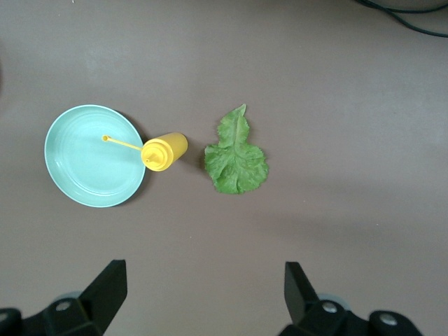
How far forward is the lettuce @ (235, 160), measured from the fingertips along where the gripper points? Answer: about 0.362 m
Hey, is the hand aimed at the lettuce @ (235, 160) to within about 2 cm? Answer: no
